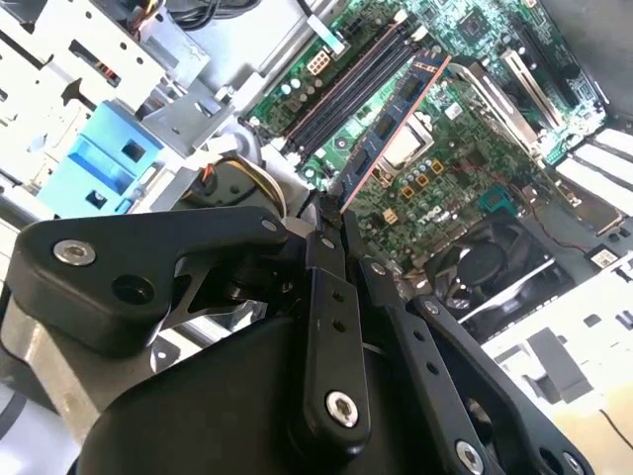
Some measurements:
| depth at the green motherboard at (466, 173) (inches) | 15.4 |
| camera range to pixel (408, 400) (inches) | 3.0 |
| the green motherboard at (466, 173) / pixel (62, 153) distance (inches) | 13.5 |
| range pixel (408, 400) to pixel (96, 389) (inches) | 2.2 |
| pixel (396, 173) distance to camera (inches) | 15.3 |
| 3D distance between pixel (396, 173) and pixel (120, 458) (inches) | 14.4 |
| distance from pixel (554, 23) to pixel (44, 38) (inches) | 14.8 |
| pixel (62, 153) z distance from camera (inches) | 9.3 |
